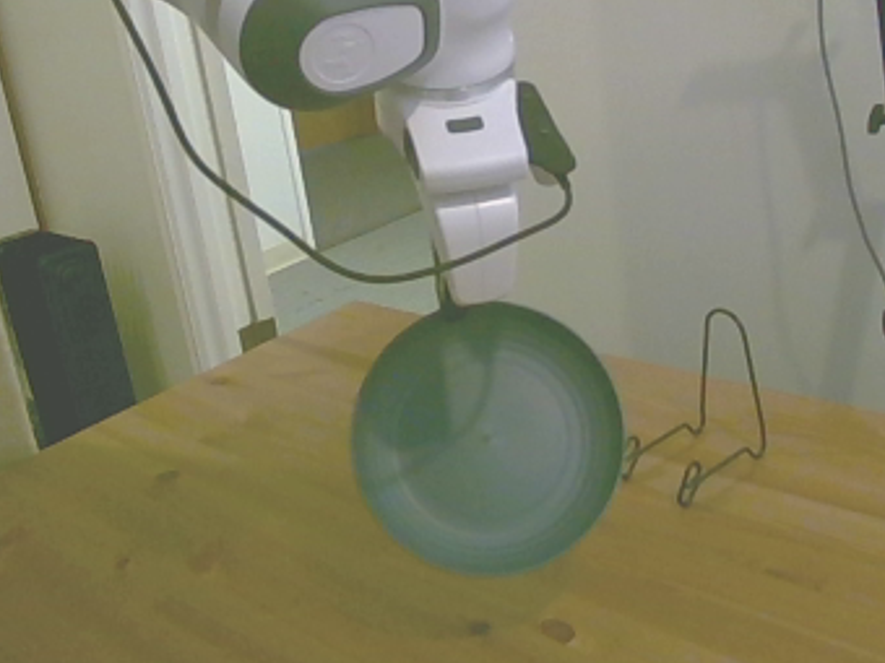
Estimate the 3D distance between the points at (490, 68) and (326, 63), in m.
0.11
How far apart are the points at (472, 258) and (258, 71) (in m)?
0.17
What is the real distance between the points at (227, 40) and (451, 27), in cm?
12.2
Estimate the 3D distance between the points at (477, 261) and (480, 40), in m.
0.13
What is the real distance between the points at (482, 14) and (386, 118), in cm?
9.8
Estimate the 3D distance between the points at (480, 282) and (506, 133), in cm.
9.1
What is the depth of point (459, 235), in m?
0.59
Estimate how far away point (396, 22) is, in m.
0.52
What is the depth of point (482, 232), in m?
0.59
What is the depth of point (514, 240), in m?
0.60
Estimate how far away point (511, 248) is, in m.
0.60
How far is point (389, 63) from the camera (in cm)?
53.4
